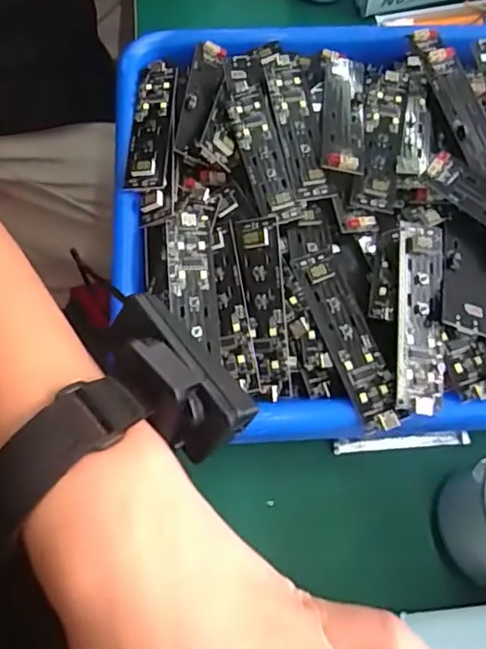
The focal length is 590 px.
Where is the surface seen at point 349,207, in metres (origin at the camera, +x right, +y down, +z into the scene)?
(0.058, -0.066, 0.324)

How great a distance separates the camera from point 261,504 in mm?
328

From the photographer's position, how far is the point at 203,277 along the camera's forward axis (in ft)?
0.99

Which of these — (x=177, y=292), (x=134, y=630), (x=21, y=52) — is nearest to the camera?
(x=134, y=630)

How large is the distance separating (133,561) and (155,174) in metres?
0.20

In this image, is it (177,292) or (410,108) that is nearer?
(177,292)

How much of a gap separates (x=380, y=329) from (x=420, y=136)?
119 mm

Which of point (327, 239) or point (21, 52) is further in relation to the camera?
point (21, 52)

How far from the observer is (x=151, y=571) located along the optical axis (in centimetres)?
20.4

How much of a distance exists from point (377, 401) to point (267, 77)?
7.53 inches

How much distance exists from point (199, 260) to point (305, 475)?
127 millimetres

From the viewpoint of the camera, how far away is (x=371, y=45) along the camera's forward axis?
370 millimetres

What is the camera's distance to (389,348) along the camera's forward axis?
29.9 centimetres

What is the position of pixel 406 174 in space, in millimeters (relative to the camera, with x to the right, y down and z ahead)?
(91, -85, 325)

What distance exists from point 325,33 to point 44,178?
30.6cm

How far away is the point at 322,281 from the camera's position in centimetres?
31.1

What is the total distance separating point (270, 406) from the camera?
29.9cm

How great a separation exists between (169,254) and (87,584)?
0.15m

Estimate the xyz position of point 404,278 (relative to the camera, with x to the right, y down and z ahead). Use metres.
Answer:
(0.080, -0.024, 0.301)

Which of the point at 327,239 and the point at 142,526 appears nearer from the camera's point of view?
the point at 142,526

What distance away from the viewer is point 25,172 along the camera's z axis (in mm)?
539

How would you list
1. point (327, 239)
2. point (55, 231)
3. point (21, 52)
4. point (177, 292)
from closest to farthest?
point (177, 292)
point (327, 239)
point (21, 52)
point (55, 231)

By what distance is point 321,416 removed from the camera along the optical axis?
0.30 metres
